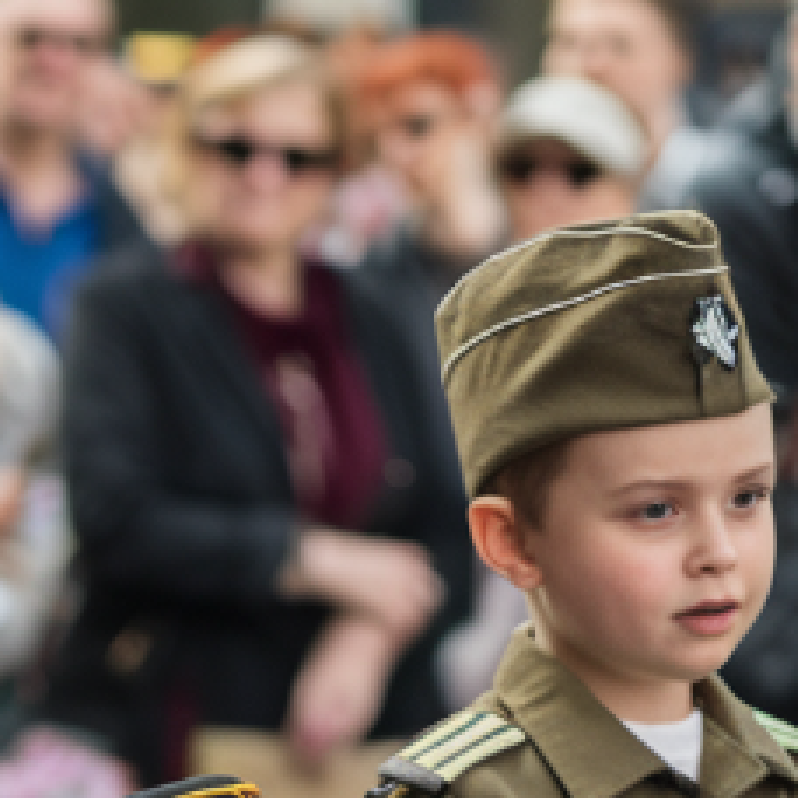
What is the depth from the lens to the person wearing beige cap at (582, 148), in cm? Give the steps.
Edges: (572, 75), (572, 225)
Physical size across the view ≈ 27.6 cm
Apparent size = 225 − 75 = 150 px
Focal length ≈ 9620 px
Depth = focal length × physical size ÷ apparent size = 9620 × 27.6 ÷ 150 = 1770.1 cm
